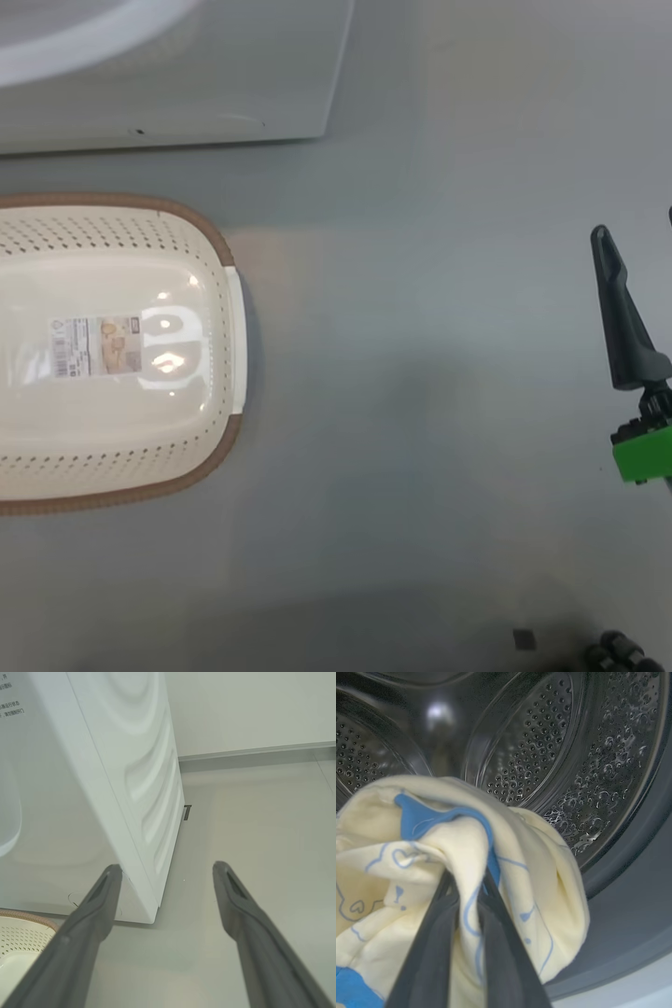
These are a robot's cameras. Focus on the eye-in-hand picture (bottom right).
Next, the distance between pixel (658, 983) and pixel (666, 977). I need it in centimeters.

roughly 0.9 cm

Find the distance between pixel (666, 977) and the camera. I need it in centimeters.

roughly 17.8 cm

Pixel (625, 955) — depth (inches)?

roughly 5.9 in

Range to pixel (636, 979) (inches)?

roughly 7.0 in

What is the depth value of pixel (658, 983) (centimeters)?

roughly 18.2 cm

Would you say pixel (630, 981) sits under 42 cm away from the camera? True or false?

true

